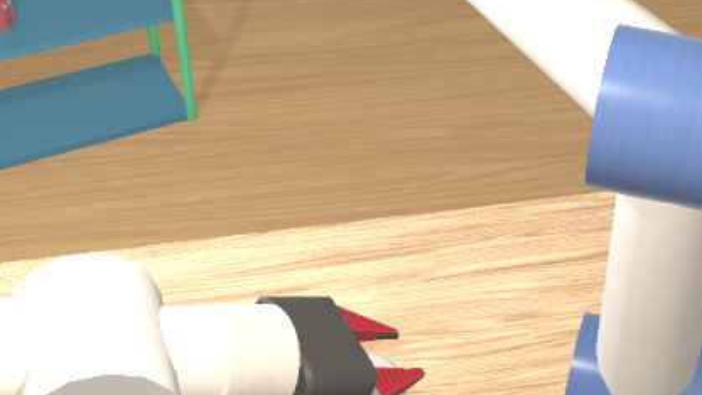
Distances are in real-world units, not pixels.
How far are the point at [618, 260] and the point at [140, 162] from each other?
1.74 m

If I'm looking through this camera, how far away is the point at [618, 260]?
0.89 m

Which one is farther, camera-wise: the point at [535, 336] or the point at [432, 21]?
the point at [432, 21]

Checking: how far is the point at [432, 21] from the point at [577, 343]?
1.93 m

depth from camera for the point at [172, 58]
2.78 m

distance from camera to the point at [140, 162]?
2.52 m

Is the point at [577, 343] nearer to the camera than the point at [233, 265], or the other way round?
the point at [577, 343]

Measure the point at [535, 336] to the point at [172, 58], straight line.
1.71 m

